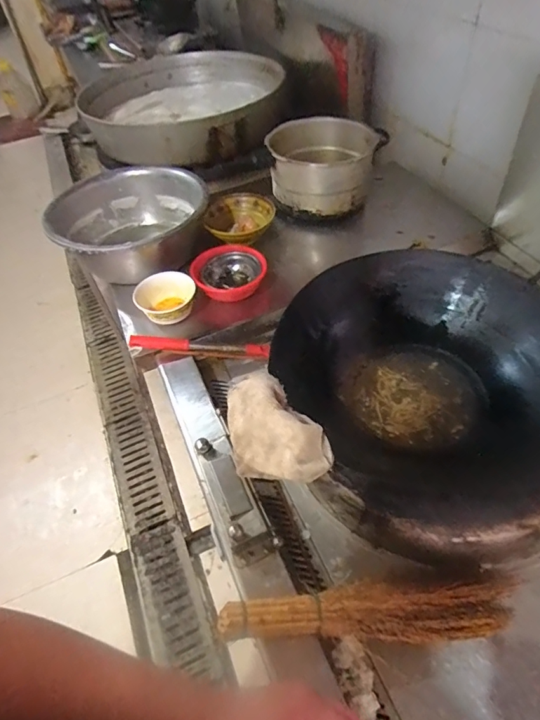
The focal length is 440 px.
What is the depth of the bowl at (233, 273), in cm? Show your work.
Opposite edges: (188, 272), (267, 272)
Actual span ≈ 19.2 cm
Span in pixels = 267 − 188 = 79 px
Depth = focal length × actual span / span in pixels = 440 × 19.2 / 79 = 106.9 cm
